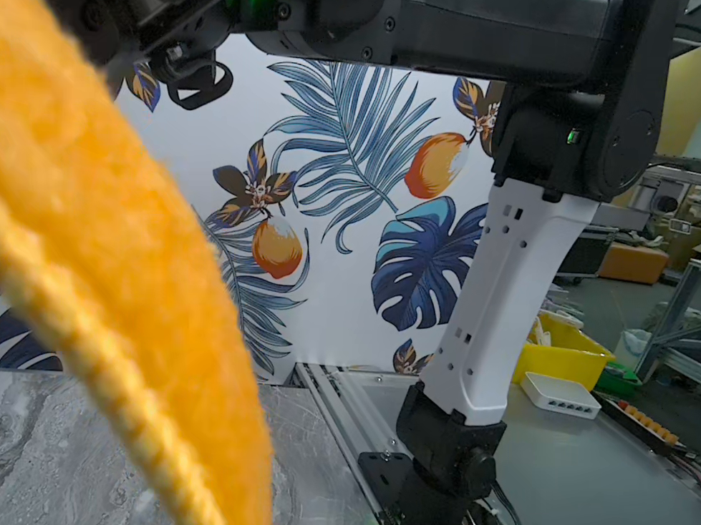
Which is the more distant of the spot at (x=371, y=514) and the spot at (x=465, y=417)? spot at (x=371, y=514)
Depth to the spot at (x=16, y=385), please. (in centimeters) 50.8
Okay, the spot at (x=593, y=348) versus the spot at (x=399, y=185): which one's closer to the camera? spot at (x=399, y=185)
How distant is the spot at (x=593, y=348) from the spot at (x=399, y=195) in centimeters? 55.1
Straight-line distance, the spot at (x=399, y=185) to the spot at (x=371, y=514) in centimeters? 42.0
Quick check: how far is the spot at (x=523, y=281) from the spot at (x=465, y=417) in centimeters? 12.2
